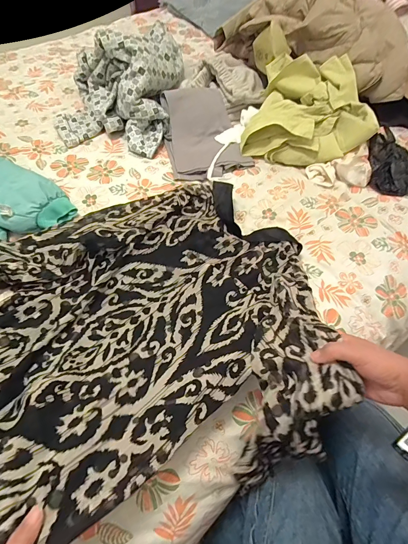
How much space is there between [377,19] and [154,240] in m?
0.82

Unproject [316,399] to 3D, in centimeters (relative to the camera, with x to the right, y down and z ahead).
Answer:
(13.3, 15.1, 36.5)

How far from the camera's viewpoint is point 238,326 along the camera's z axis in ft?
1.59

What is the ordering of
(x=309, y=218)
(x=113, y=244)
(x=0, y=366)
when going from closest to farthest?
(x=0, y=366), (x=113, y=244), (x=309, y=218)

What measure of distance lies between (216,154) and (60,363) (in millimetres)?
591

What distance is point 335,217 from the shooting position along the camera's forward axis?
27.51 inches

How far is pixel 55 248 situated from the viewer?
1.927 ft

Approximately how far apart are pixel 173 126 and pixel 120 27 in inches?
29.24

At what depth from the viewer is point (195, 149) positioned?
80.6 cm

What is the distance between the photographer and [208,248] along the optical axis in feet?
2.03

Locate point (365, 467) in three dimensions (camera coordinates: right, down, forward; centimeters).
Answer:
(24.3, 29.5, 46.7)

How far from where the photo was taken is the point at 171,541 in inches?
17.22

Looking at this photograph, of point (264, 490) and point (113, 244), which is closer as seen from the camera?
point (264, 490)

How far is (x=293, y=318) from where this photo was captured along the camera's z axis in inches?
18.04

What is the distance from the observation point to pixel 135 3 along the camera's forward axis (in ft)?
5.53

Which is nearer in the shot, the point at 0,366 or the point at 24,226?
the point at 0,366

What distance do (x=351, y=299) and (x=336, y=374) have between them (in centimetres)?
26.0

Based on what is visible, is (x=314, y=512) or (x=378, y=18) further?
(x=378, y=18)

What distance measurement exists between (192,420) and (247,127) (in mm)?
703

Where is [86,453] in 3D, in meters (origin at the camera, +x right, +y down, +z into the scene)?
(-0.140, 0.217, 0.369)

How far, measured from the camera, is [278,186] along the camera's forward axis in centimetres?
75.3

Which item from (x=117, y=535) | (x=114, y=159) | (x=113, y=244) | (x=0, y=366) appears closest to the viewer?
(x=117, y=535)

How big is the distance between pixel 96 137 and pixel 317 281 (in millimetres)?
670
